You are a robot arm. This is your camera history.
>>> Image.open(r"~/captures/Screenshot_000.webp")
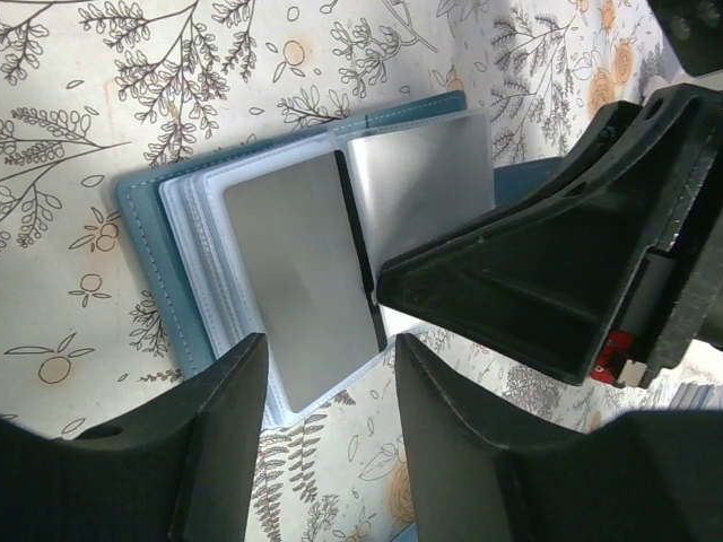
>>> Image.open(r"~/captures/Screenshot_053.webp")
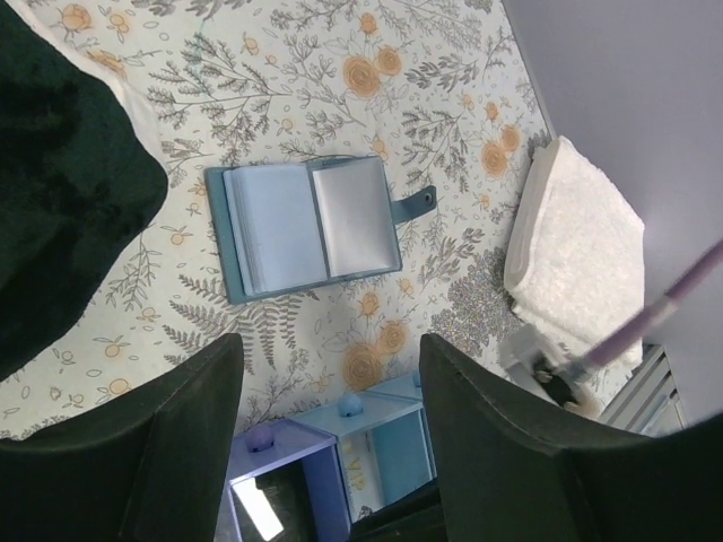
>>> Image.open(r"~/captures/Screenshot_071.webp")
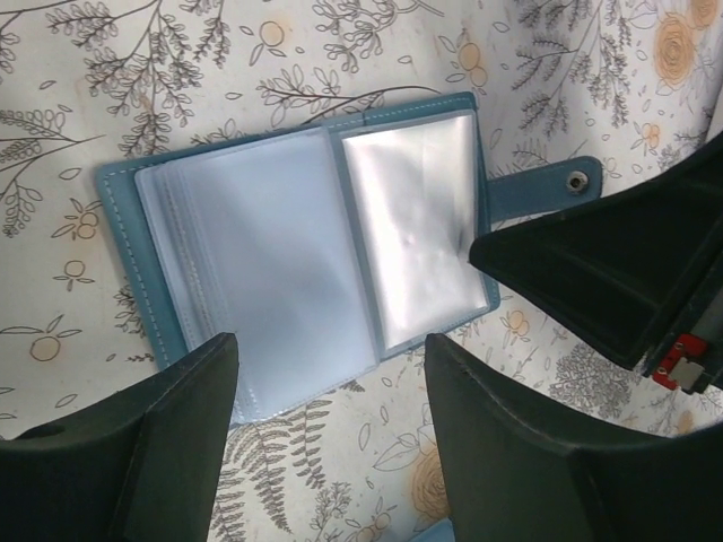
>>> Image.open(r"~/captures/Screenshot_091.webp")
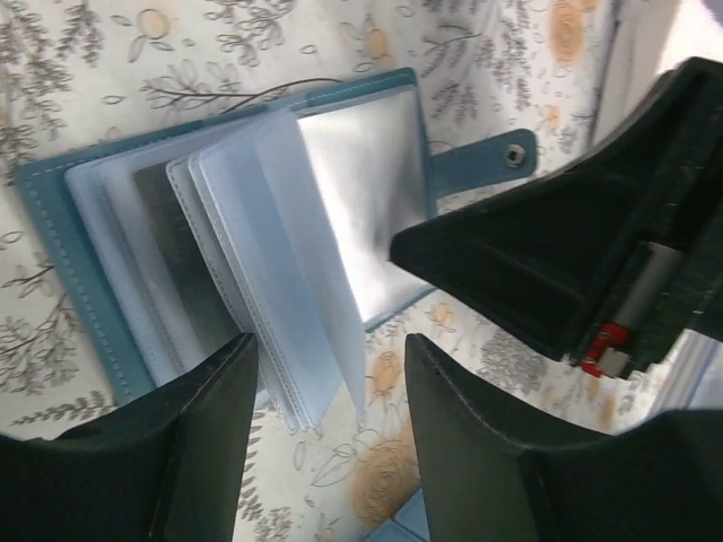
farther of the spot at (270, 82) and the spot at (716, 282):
spot at (270, 82)
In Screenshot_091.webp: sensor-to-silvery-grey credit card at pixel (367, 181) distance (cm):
20.3
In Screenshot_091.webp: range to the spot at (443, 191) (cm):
23.0
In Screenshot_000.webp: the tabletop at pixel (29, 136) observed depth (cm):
12.9
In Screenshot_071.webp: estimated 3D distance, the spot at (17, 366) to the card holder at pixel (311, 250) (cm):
10.4
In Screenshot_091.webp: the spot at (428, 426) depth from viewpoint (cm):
10.8
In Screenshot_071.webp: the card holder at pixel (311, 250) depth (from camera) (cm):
18.2
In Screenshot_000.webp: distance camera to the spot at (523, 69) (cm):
27.6
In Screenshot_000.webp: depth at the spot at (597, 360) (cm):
17.0
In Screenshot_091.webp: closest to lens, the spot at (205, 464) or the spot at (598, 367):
spot at (205, 464)
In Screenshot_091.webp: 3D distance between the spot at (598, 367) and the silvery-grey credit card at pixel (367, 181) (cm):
11.0
